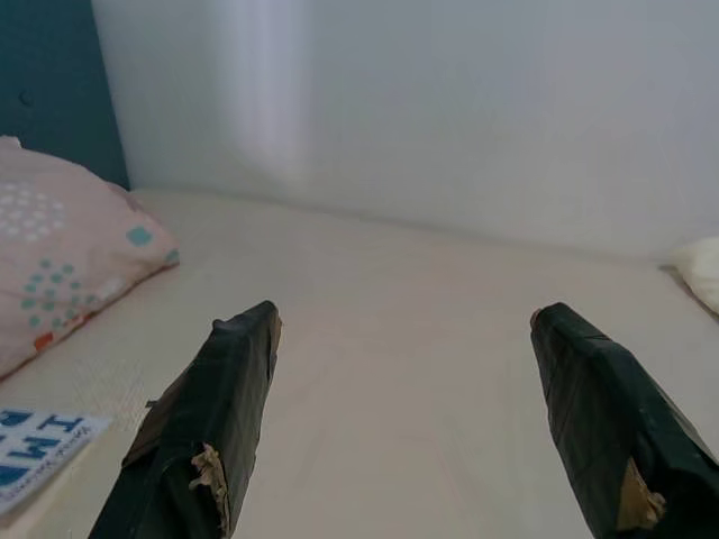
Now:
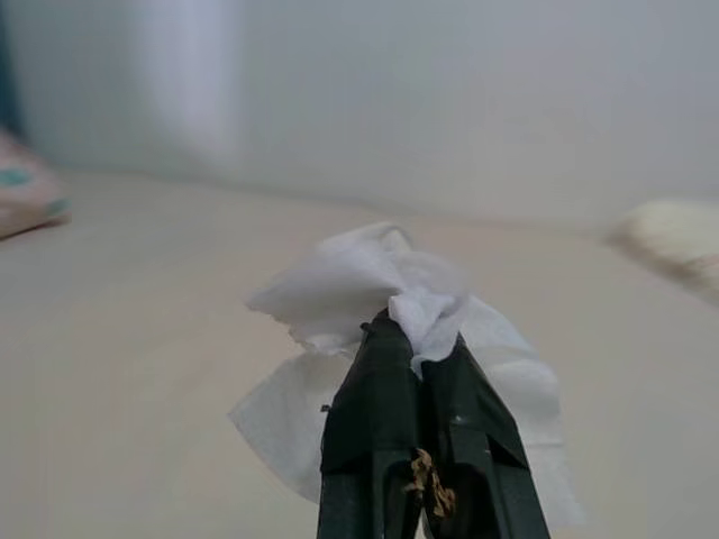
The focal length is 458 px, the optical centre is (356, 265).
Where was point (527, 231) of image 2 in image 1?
[581, 263]
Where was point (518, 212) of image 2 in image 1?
[574, 242]
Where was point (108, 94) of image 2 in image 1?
[196, 129]
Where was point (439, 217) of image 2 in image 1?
[498, 245]
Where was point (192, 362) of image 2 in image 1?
[312, 439]
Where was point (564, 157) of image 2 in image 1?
[623, 193]
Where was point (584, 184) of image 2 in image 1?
[641, 218]
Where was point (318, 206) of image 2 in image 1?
[386, 235]
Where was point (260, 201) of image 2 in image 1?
[334, 231]
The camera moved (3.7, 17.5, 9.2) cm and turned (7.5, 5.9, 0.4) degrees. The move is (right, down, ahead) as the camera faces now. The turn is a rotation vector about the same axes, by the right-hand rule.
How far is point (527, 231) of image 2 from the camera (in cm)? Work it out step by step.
In image 1: (581, 263)
Lens distortion: small
Without the rotation = (581, 263) rotated by (-7.5, -5.9, -0.4) degrees = (527, 321)
Parallax in y = 321 - 231 = 90 px
Pixels from centre = 321 - 265 = 56 px
Depth = (focal length · move down - pixels from centre · move ahead) / parallax = (458 · 17.5 - 56 · 9.2) / 90 = (8015 - 515.2) / 90 = 7499.8 / 90 = 83.3 cm
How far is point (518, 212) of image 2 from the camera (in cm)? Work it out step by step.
In image 1: (574, 242)
Lens distortion: small
Without the rotation = (574, 242) rotated by (-7.5, -5.9, -0.4) degrees = (519, 301)
Parallax in y = 301 - 212 = 89 px
Pixels from centre = 301 - 265 = 36 px
Depth = (focal length · move down - pixels from centre · move ahead) / parallax = (458 · 17.5 - 36 · 9.2) / 89 = (8015 - 331.2) / 89 = 7683.8 / 89 = 86.3 cm
